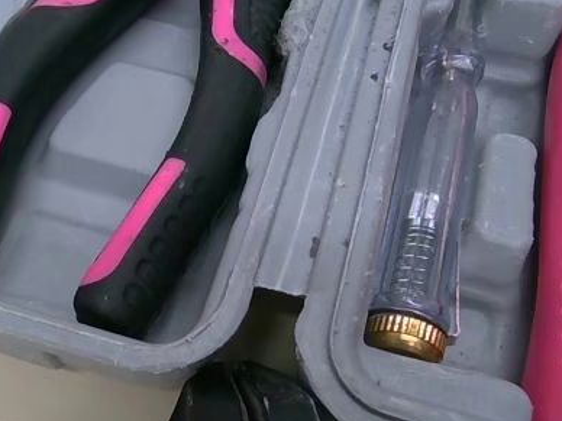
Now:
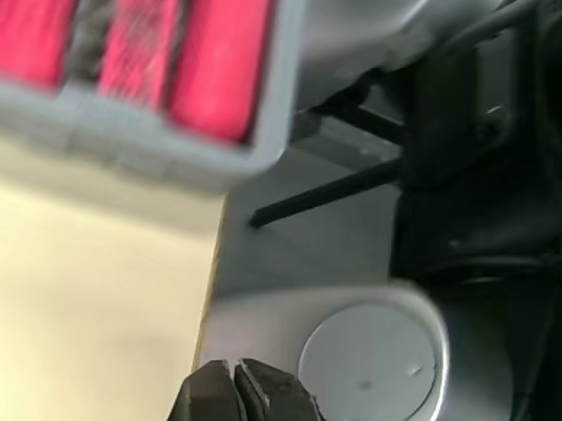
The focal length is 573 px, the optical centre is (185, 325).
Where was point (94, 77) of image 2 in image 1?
out of view
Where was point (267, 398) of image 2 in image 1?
on the gripper
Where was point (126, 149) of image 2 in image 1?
out of view
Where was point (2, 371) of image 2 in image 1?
out of view
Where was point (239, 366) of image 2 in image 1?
on the gripper
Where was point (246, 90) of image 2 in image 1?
out of view
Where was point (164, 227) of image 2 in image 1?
out of view
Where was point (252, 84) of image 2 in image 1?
out of view
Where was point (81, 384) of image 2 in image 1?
out of view
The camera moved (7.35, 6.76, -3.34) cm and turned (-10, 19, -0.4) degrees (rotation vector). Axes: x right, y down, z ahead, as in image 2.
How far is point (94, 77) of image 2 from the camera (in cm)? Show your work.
Same point in image 1: out of view, so can't triangulate
Estimated depth: about 13.2 cm
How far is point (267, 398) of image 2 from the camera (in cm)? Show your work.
Same point in image 1: it moves with the camera, so can't triangulate
Estimated depth: about 7.5 cm
